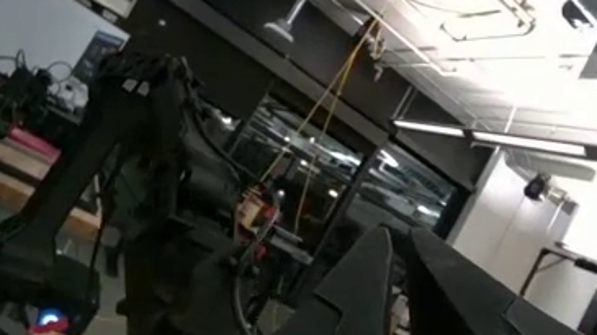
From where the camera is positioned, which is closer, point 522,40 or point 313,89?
point 522,40

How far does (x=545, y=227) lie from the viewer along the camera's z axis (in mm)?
4125

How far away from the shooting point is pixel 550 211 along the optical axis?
415.2 cm

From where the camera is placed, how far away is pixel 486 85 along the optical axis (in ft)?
12.16

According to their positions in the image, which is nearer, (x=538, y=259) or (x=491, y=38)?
(x=491, y=38)

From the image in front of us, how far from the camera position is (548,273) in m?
3.87

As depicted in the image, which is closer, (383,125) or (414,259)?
(414,259)

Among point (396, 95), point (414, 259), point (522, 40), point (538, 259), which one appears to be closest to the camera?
point (414, 259)

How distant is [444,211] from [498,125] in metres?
0.87

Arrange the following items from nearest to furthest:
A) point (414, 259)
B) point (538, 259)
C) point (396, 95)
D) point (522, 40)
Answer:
1. point (414, 259)
2. point (522, 40)
3. point (538, 259)
4. point (396, 95)

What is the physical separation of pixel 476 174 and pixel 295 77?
1772 millimetres

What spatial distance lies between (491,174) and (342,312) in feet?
14.81

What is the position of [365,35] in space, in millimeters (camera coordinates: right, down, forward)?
(543, -1057, 4229)

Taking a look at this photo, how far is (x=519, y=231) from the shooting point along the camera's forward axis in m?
4.15

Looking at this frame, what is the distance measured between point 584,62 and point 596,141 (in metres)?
0.71

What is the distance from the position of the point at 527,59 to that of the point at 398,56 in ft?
3.63

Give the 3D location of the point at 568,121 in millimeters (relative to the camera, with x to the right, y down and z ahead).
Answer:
(1860, -317, 3490)

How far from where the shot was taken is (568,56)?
3.02m

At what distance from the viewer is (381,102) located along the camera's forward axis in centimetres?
431.3

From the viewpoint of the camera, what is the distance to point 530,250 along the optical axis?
4.09 meters

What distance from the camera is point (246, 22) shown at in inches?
158.37

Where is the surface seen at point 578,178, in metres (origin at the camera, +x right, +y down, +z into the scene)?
(2.118, 0.085, 3.825)

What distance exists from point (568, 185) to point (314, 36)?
2.29 metres
